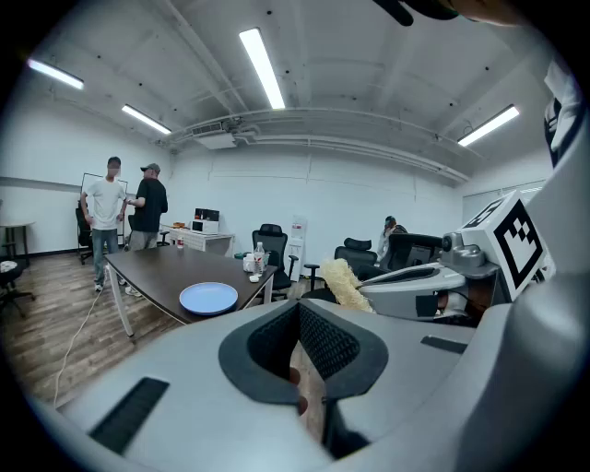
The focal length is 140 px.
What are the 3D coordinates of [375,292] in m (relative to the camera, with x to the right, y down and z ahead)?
(0.079, 0.060, 0.123)

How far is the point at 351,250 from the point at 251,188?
113.77 inches

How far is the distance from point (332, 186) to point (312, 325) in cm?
349.5

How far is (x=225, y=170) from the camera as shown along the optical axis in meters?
3.57

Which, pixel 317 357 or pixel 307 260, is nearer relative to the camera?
pixel 317 357

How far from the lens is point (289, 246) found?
3.17m

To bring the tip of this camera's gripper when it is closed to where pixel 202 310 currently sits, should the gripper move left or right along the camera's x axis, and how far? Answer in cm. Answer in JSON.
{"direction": "left", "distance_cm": 39.2}

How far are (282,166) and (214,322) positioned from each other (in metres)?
3.80

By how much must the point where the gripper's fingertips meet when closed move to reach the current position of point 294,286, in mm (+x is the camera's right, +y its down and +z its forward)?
(-51, 1048, 2666)

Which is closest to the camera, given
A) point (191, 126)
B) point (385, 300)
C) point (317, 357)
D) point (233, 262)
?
point (317, 357)

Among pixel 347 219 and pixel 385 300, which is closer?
pixel 385 300

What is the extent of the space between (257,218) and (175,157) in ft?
14.19

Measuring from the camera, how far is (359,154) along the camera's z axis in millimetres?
3201

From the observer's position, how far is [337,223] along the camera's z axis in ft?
10.49

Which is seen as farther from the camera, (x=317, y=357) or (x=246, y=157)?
(x=246, y=157)

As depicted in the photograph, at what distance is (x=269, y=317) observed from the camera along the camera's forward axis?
76 millimetres

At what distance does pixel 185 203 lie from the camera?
143.76 inches

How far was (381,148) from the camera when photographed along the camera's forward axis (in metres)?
2.58

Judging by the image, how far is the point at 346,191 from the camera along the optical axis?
3212 mm

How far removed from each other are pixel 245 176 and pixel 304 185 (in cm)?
162.6

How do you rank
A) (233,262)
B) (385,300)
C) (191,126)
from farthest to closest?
1. (191,126)
2. (233,262)
3. (385,300)

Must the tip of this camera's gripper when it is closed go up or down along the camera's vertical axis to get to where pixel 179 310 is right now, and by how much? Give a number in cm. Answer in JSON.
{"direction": "down", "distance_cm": 26.0}

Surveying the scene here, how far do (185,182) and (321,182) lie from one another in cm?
425.7

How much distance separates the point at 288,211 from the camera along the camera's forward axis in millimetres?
3326

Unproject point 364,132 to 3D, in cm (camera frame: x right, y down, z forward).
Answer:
(163.1, -242.9, 271.8)

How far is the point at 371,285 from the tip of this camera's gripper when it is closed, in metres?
0.08

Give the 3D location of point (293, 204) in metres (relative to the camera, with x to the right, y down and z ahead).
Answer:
(-0.073, -0.704, 3.324)
